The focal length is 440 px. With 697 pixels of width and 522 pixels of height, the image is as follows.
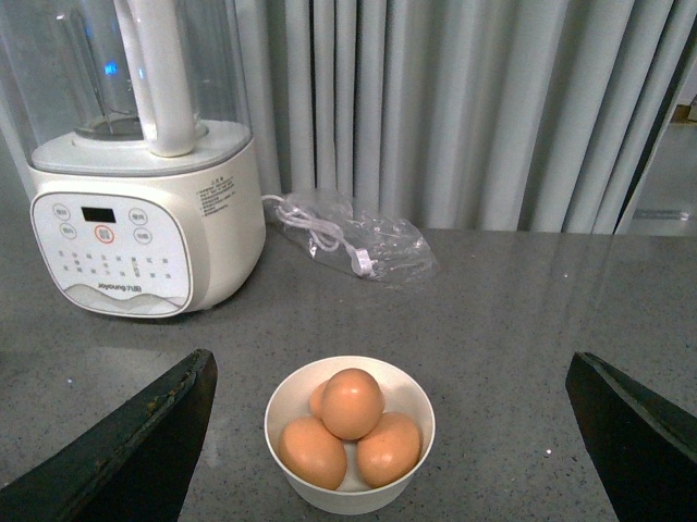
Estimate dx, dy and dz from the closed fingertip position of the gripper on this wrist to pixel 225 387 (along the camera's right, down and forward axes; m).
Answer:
(-0.118, 0.086, 0.286)

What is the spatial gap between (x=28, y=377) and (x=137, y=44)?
12.22 inches

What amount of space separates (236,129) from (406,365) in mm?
313

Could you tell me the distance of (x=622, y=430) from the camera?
82mm

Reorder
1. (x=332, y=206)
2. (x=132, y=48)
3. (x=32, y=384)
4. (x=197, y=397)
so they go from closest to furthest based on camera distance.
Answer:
(x=197, y=397) < (x=132, y=48) < (x=32, y=384) < (x=332, y=206)

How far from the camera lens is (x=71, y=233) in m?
0.392

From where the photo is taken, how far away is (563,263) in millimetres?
587

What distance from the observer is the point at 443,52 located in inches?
22.22

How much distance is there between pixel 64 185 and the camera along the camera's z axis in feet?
1.215

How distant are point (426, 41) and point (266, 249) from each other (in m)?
0.347

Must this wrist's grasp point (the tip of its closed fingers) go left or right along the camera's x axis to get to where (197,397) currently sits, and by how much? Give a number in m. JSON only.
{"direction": "left", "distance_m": 0.039}

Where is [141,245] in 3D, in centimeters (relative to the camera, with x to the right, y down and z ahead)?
(-18.8, -1.9, 39.0)

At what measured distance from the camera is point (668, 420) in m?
0.075

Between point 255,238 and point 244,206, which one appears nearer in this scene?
point 244,206

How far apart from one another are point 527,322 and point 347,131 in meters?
0.345

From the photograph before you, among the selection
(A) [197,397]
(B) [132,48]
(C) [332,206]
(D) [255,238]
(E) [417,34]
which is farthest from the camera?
(C) [332,206]

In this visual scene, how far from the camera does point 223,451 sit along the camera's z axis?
13.01 inches

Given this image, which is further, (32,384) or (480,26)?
(480,26)

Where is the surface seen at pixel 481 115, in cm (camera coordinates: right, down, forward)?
(18.8, -21.4, 61.1)

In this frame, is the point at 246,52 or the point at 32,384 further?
the point at 246,52

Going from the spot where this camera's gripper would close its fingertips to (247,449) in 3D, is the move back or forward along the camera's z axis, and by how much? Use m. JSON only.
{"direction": "forward", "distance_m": 0.232}

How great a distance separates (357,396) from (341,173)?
1.399 ft

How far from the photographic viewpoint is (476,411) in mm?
366

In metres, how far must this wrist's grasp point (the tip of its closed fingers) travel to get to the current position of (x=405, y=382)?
0.247

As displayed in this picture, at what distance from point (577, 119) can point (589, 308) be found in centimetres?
26.7

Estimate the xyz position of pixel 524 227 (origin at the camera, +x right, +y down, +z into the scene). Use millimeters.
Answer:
(285, -63, 705)

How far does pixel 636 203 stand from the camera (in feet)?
2.148
